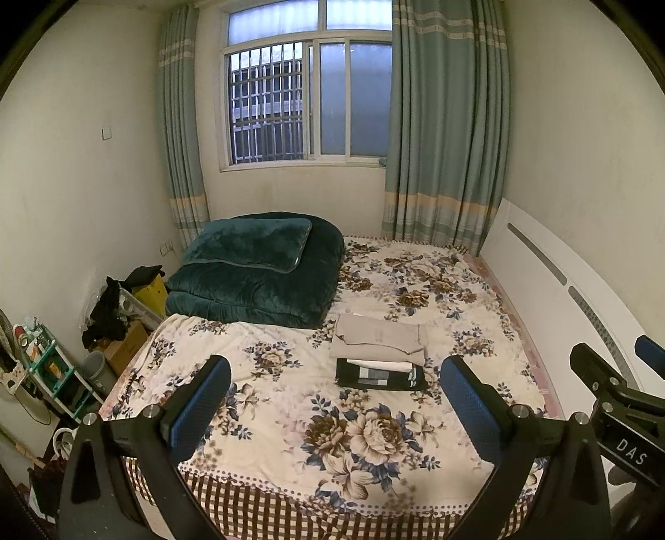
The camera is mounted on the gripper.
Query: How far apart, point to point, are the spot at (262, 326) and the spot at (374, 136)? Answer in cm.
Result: approximately 154.9 cm
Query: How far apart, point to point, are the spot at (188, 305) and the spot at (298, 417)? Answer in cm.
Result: approximately 78.9 cm
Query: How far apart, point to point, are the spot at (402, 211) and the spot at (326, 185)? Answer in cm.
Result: approximately 60.1 cm
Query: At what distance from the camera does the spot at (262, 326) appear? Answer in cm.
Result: approximately 108.3 cm
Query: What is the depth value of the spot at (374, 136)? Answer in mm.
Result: approximately 1677 mm
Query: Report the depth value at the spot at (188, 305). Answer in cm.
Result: approximately 112.2 cm
